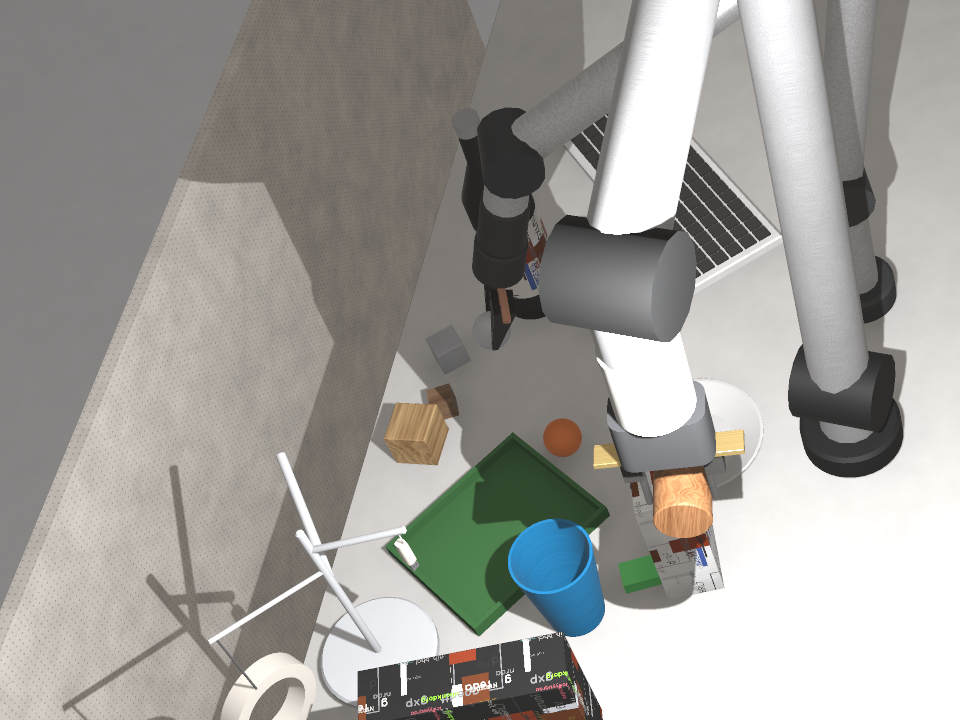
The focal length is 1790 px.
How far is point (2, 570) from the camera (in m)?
3.06
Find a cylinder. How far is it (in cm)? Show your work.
Position in the image: (682, 502)
Endpoints: (683, 468), (683, 537)
Apparent span = 537 - 468 = 69 px
Actual span ≈ 5.8 cm
Distance from the camera = focal length · actual span / apparent span = 1790 · 5.8 / 69 = 150.5 cm
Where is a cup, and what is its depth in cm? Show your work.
Position in the image: (555, 567)
Endpoints: (527, 529), (601, 619)
Apparent span = √((601 - 527)² + (619 - 529)²) = 117 px
Actual span ≈ 12.3 cm
Distance from the camera = focal length · actual span / apparent span = 1790 · 12.3 / 117 = 188.2 cm
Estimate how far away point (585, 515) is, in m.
1.92
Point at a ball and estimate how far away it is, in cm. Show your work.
Position in the image: (562, 437)
Endpoints: (543, 437), (581, 437)
Apparent span = 581 - 543 = 38 px
Actual span ≈ 4.1 cm
Distance from the camera = focal length · actual span / apparent span = 1790 · 4.1 / 38 = 193.1 cm
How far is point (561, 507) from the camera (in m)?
1.93
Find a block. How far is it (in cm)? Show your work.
Position in the image: (416, 433)
Endpoints: (386, 431), (446, 435)
Apparent span = √((446 - 386)² + (435 - 431)²) = 60 px
Actual span ≈ 7.0 cm
Distance from the camera = focal length · actual span / apparent span = 1790 · 7.0 / 60 = 208.8 cm
